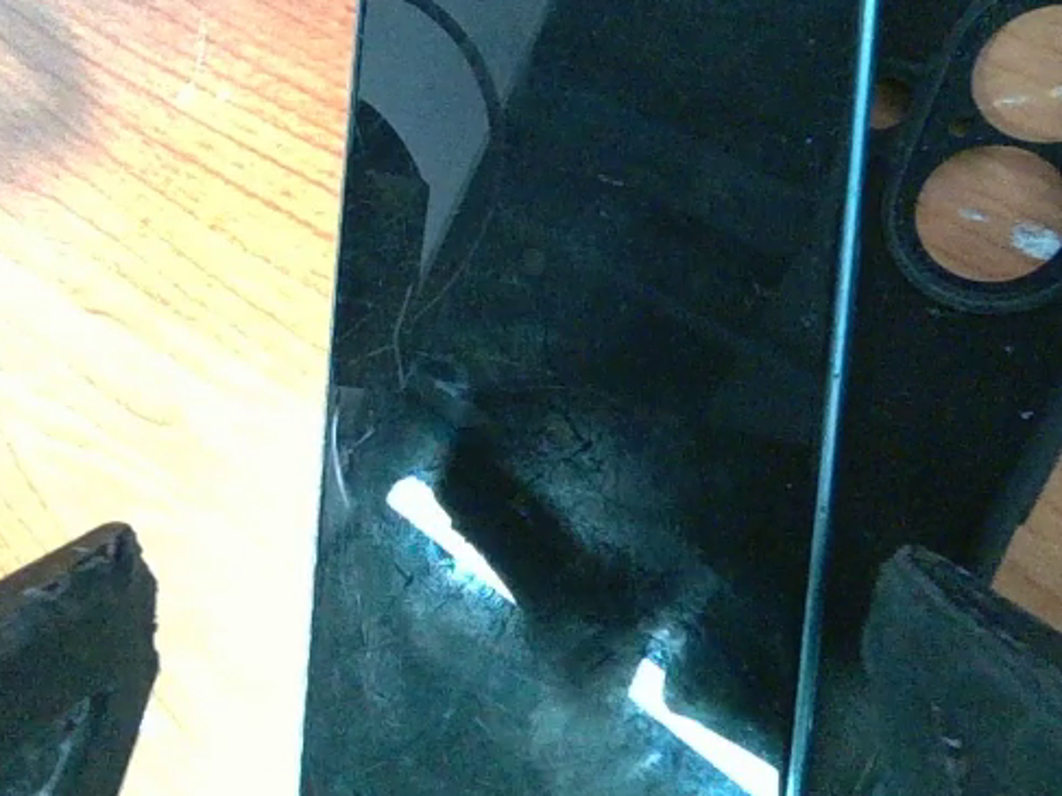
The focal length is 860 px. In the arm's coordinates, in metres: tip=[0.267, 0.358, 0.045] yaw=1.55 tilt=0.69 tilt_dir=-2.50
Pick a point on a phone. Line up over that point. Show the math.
Phone: pixel (613, 70)
Where the gripper would land: (573, 537)
Error right in the picture ~ 0.008 m
Error up in the picture ~ 0.059 m
Picture right, in the arm's axes = (cos(yaw), sin(yaw)) = (cos(1.55), sin(1.55)) = (0.021, 1.000)
Picture up, in the arm's axes = (-sin(yaw), cos(yaw)) = (-1.000, 0.021)
Move = error right * picture right + error up * picture up = 0.008 * (0.021, 1.000) + 0.059 * (-1.000, 0.021) = (-0.059, 0.009) m
Goal = tip + move = (0.267, 0.358) + (-0.059, 0.009) = (0.208, 0.367) m
Distance to move = sqrt((-0.059)**2 + 0.009**2) = 0.060 m
Lined up already (within 0.02 m)? 0.060 >= 0.02, so no
